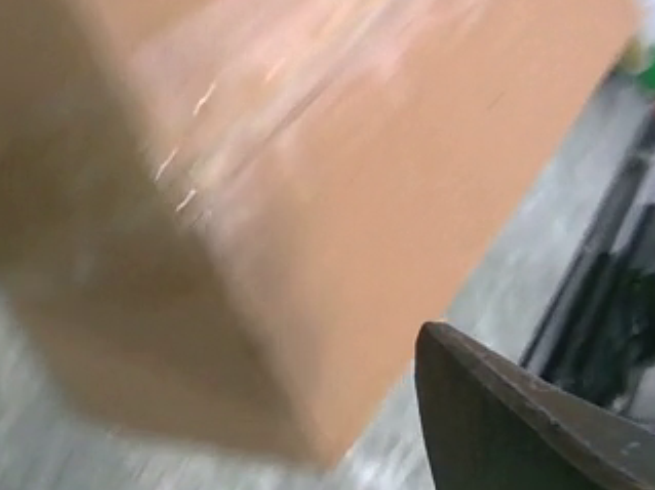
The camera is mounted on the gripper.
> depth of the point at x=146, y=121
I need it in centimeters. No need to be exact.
It's 15 cm away.
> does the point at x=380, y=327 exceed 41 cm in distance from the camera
No
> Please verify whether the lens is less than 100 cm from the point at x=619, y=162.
Yes
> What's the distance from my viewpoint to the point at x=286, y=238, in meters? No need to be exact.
Estimated at 0.18 m.
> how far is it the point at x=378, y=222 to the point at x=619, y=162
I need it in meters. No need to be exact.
0.46 m or so.
